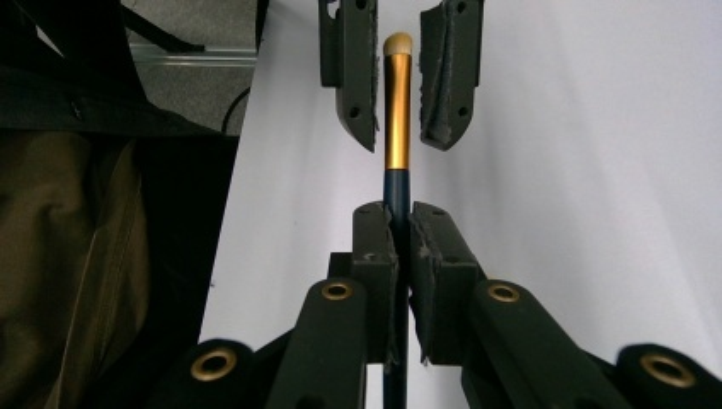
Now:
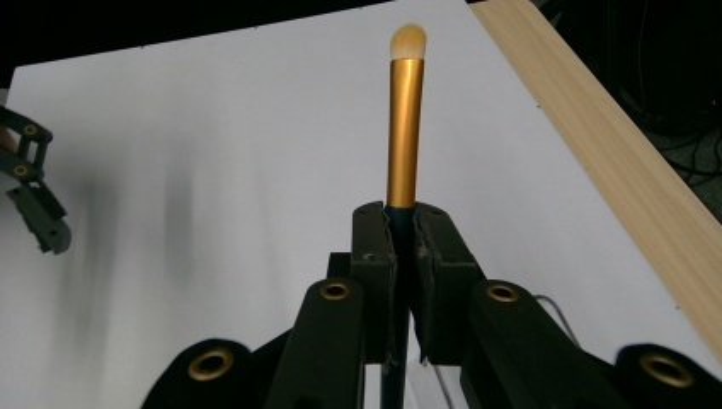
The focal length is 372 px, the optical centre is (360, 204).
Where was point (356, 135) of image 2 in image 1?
[655, 35]
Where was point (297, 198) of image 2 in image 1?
[592, 79]
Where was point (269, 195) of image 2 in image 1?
[560, 70]
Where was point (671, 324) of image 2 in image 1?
out of view
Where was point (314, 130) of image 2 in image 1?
[604, 21]
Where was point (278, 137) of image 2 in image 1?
[564, 20]
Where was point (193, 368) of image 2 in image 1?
on the gripper
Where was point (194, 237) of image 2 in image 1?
[483, 91]
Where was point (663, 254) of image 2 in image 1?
out of view
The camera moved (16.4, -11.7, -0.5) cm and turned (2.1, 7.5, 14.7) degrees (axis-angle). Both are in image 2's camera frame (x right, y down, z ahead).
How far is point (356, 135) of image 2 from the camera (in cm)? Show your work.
In image 1: (655, 35)
Lens distortion: small
Without the rotation = (655, 35) rotated by (-2.1, -7.5, -14.7) degrees = (535, 7)
Disparity in x = 535 − 356 = 179 px
Pixels from centre = 535 − 360 = 175 px
Depth = (focal length × move right − pixels from centre × move ahead) ÷ disparity = (372 × 16.4 − 175 × (-0.5)) ÷ 179 = (6100.8 − (-87.5)) ÷ 179 = 6188.3 ÷ 179 = 34.6 cm
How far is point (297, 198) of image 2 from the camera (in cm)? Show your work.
In image 1: (592, 79)
Lens distortion: small
Without the rotation = (592, 79) rotated by (-2.1, -7.5, -14.7) degrees = (493, 57)
Disparity in x = 493 − 297 = 196 px
Pixels from centre = 493 − 360 = 133 px
Depth = (focal length × move right − pixels from centre × move ahead) ÷ disparity = (372 × 16.4 − 133 × (-0.5)) ÷ 196 = (6100.8 − (-66.5)) ÷ 196 = 6167.3 ÷ 196 = 31.5 cm
